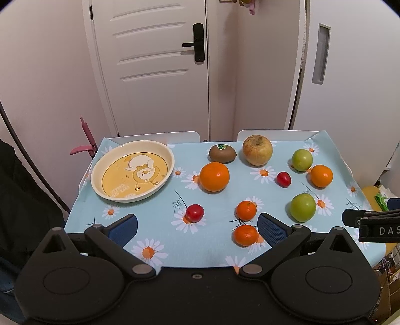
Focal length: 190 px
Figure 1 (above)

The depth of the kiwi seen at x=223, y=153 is 428 mm.
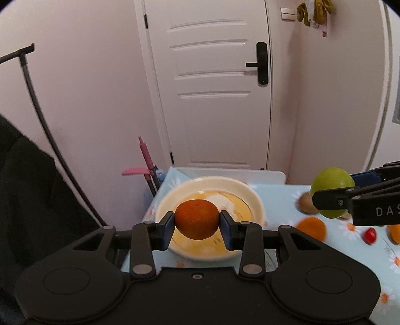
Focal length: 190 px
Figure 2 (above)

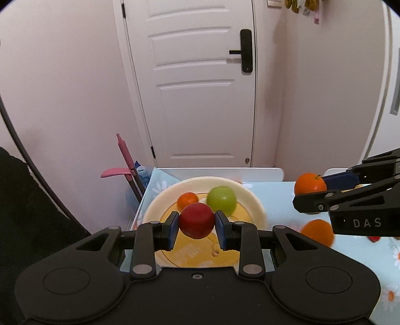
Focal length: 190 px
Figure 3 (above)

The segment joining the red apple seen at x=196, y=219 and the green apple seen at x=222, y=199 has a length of 162 mm.
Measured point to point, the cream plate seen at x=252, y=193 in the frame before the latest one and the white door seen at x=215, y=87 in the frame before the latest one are 959 mm apart.
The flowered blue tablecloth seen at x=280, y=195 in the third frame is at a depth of 347 mm.
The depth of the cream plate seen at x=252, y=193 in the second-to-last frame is 355 mm.
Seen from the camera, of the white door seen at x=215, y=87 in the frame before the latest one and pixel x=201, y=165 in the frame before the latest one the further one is pixel x=201, y=165 in the frame before the latest one.
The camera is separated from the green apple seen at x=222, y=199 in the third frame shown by 299 mm.
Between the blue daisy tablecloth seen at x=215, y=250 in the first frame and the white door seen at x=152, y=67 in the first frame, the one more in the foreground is the blue daisy tablecloth.
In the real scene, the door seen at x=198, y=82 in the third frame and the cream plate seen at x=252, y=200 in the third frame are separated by 967 mm, point to point.
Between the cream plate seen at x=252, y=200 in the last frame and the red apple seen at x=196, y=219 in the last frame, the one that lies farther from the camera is the cream plate.
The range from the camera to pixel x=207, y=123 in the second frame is 1276 mm.
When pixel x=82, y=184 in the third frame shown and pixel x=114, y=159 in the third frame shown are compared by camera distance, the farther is pixel x=114, y=159 in the third frame shown.
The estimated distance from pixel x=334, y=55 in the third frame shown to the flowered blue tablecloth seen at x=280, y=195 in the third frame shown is 545 mm.
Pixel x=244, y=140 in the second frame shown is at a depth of 1294 mm.
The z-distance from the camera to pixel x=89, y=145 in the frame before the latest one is 719 mm.
